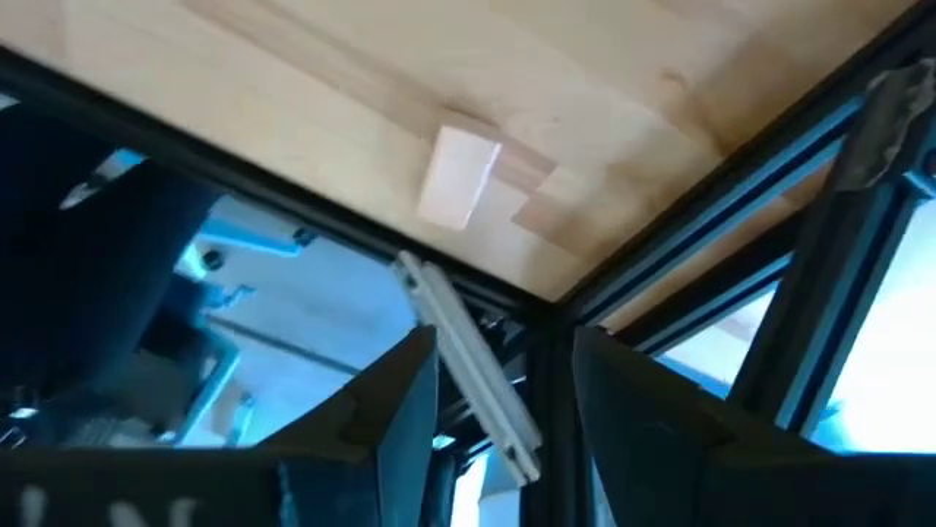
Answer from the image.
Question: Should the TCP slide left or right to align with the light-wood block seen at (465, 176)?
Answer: I'd say left.

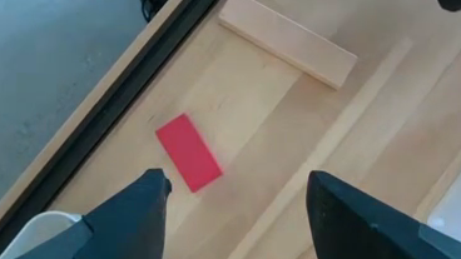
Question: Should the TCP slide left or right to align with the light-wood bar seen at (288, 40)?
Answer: I'd say right.

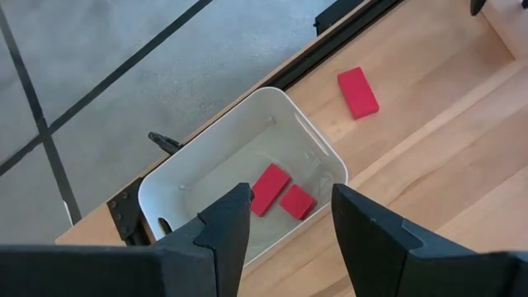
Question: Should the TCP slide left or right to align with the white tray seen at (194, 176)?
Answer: I'd say left.

